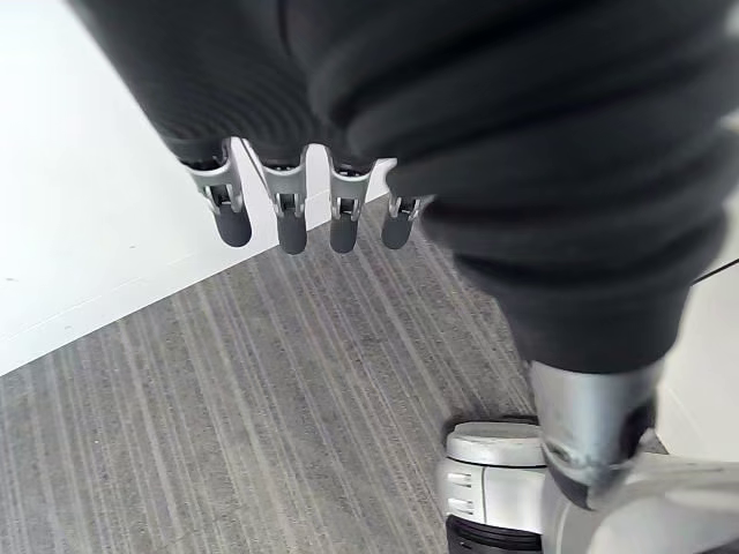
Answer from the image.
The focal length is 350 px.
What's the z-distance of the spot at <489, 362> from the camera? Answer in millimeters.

610 mm.

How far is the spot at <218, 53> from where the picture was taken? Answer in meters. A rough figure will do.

0.07 m.

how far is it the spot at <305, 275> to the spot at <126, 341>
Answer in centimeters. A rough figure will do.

34 cm.

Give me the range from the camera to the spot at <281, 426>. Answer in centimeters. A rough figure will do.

58 cm.

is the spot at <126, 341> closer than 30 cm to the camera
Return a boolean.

False

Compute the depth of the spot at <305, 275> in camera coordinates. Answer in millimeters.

676 mm.

